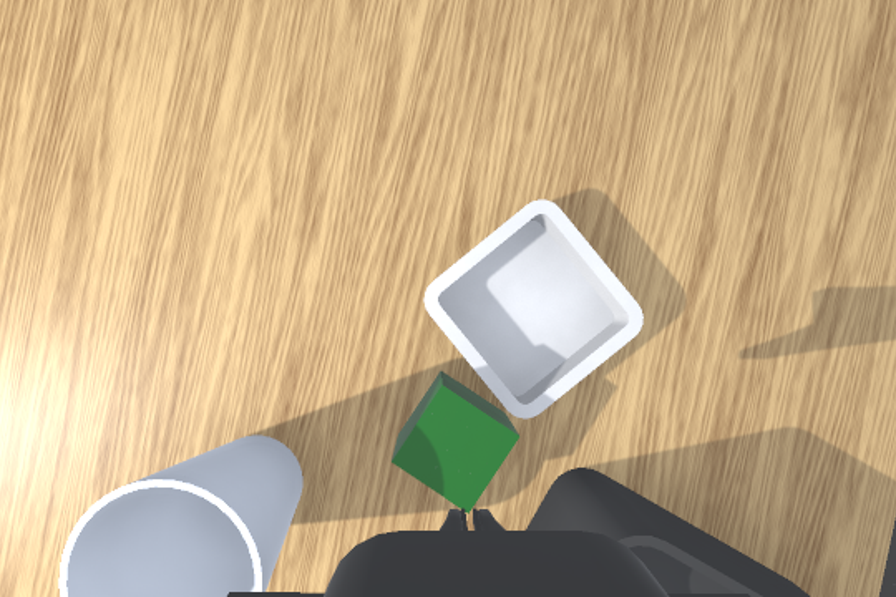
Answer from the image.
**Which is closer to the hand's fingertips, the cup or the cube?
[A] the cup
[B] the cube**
[B]

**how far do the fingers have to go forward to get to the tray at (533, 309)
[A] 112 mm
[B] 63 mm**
[A]

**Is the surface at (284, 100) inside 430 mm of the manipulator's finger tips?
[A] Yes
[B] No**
[A]

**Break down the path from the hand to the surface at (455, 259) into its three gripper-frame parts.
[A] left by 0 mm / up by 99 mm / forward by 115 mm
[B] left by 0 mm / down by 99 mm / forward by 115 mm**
[A]

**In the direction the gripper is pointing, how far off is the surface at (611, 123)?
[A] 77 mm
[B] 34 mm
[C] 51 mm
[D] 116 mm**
[D]

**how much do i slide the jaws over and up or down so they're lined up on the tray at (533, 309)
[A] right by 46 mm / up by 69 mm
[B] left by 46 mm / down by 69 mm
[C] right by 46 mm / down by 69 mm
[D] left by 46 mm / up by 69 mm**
[A]

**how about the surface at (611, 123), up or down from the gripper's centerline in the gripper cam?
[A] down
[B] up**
[B]

